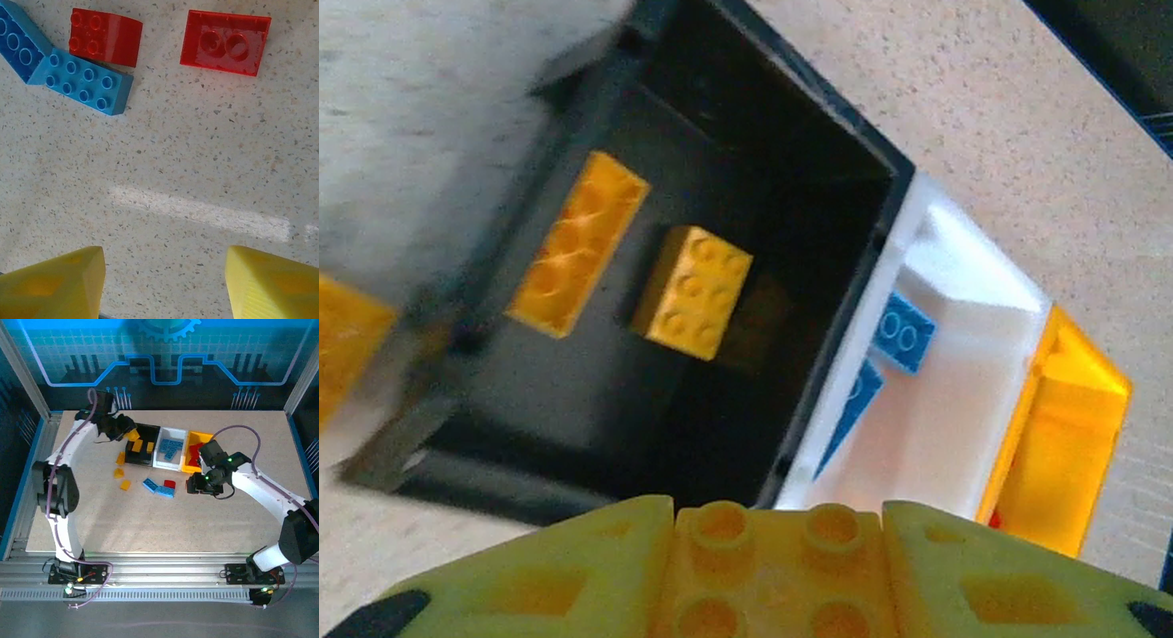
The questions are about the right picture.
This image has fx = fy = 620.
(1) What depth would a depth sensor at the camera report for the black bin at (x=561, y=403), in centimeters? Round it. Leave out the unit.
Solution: 25
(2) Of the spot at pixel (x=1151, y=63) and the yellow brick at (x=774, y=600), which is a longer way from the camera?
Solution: spot at pixel (x=1151, y=63)
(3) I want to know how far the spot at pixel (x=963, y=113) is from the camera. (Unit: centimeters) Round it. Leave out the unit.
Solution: 36
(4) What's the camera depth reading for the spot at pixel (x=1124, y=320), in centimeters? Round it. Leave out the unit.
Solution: 52
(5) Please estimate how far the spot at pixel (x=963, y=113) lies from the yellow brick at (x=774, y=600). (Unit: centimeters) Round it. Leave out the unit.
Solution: 35
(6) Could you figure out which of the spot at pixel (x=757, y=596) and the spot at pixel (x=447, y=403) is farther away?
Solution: spot at pixel (x=447, y=403)
